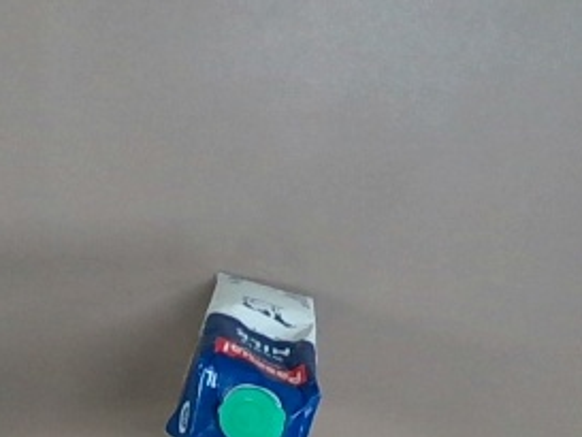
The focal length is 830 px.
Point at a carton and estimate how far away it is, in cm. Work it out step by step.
Position in the image: (244, 395)
Endpoints: (186, 376), (316, 409)
Size in the image = sqrt((316 - 186)**2 + (409 - 376)**2) = 134 px
Physical size ~ 7.5 cm
Depth = focal length * physical size / size in the image = 830 * 7.5 / 134 = 46.5 cm
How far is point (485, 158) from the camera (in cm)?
60.5
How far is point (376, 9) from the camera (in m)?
0.585
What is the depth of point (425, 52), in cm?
59.1
